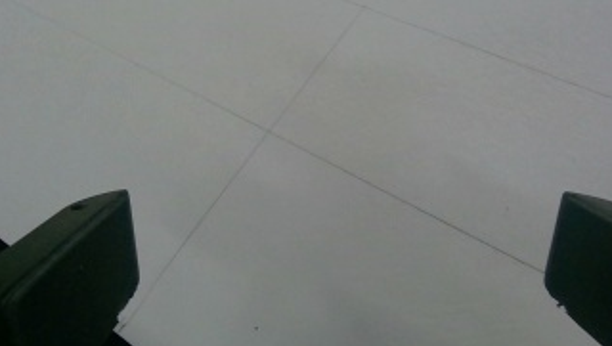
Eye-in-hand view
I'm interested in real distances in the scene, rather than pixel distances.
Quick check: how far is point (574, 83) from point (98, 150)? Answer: Approximately 23 cm
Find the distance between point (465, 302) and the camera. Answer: Approximately 16 cm
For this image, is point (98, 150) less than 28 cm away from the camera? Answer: Yes
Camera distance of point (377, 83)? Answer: Approximately 21 cm
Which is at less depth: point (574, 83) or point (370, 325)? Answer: Point (370, 325)
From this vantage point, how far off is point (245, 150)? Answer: Approximately 20 cm
